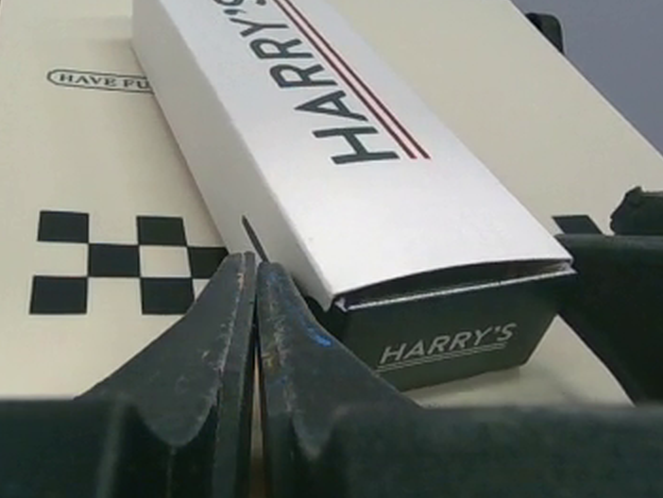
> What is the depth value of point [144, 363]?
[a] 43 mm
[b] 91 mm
[b] 91 mm
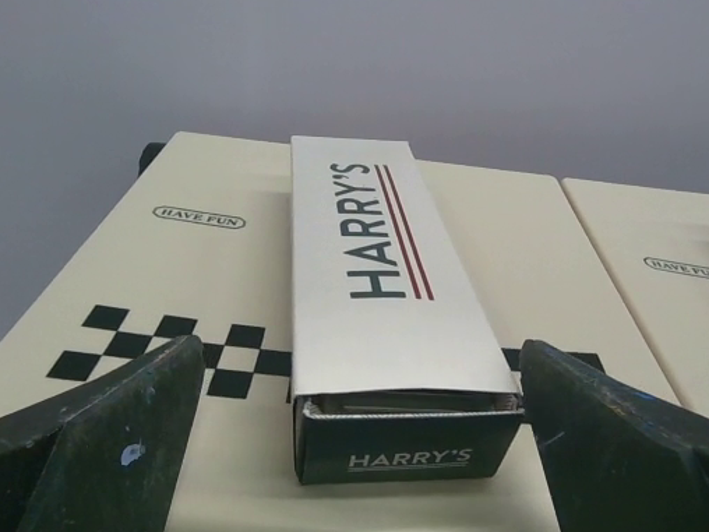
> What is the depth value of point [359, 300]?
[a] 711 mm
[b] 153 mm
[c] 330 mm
[b] 153 mm
